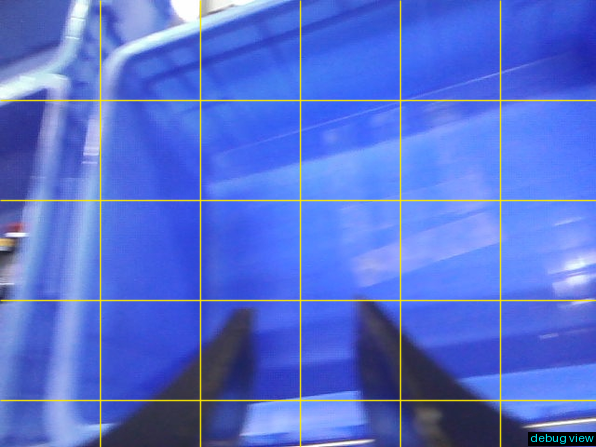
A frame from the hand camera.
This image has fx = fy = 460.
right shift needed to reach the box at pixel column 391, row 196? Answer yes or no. Yes
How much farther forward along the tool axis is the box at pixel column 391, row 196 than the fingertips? 32.7 centimeters
